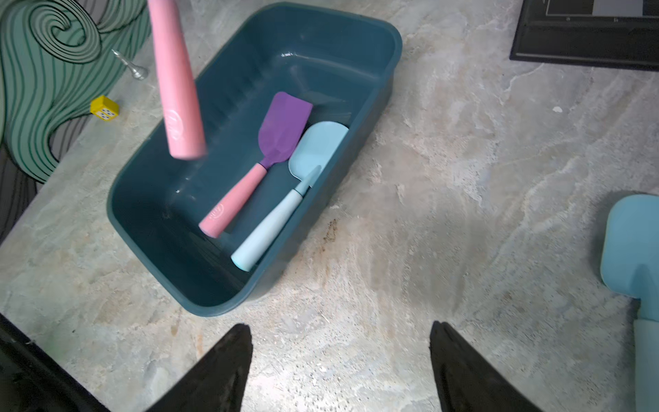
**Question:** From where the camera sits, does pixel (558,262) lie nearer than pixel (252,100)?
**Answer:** yes

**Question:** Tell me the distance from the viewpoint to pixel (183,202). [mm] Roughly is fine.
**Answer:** 324 millimetres

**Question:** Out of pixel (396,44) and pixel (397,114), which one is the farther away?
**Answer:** pixel (397,114)

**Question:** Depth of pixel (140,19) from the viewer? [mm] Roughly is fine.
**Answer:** 553 millimetres

